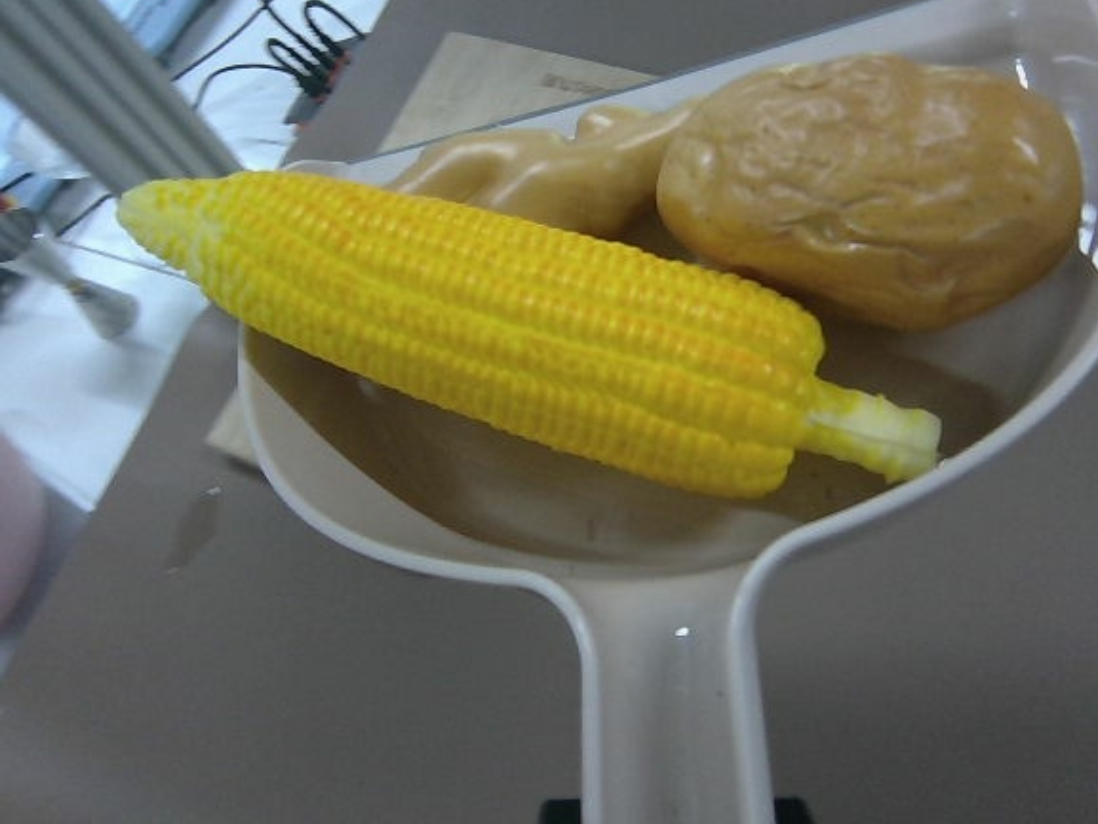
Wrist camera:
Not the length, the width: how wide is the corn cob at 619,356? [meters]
0.042 meters
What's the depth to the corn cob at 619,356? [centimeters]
16.5 centimeters
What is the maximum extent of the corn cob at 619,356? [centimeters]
18.4 centimeters
